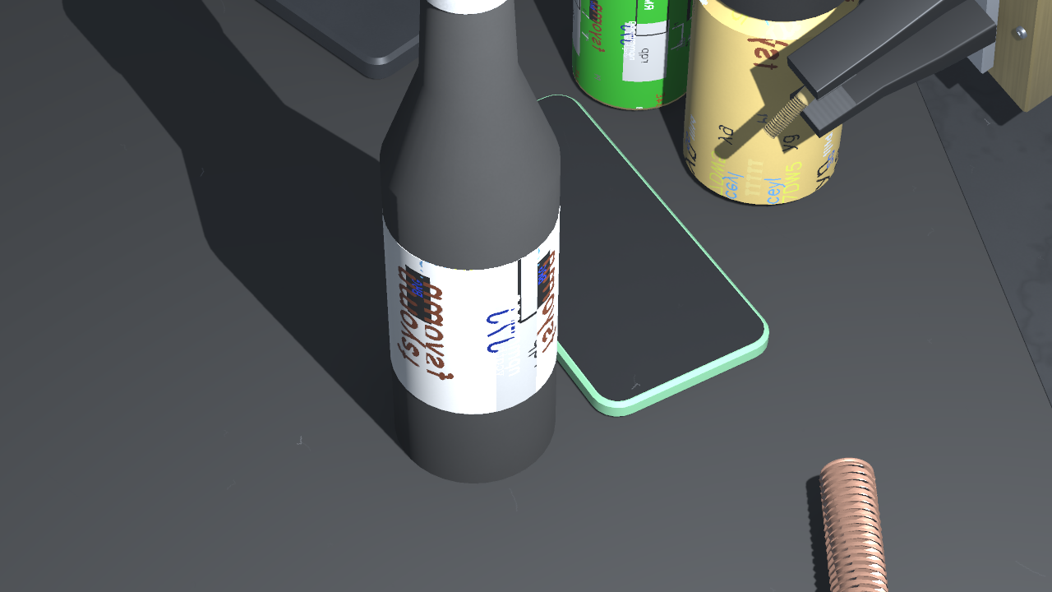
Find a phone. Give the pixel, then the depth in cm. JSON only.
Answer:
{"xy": [635, 281], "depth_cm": 95.9}

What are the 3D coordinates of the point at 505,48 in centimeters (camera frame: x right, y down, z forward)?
(-0.7, -7.7, 77.2)

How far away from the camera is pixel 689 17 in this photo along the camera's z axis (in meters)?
1.002

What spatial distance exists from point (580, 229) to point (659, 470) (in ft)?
0.384

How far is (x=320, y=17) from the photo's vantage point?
105.4 centimetres

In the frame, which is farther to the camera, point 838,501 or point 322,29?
point 322,29

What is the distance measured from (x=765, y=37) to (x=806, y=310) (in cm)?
11.0

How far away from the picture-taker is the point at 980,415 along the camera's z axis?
92.5 centimetres

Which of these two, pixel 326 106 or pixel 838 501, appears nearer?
pixel 838 501

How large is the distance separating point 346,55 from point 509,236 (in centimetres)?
26.1

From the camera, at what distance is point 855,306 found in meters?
0.962

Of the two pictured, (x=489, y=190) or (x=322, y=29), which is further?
(x=322, y=29)

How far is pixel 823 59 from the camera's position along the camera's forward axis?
879 millimetres

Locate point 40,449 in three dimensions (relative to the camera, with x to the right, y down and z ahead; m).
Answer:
(-0.179, 0.056, 0.913)

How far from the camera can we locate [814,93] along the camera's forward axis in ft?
2.885

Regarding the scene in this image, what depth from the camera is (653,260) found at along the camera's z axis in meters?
0.966

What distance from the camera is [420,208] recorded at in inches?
31.61

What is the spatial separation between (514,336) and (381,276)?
0.135 metres
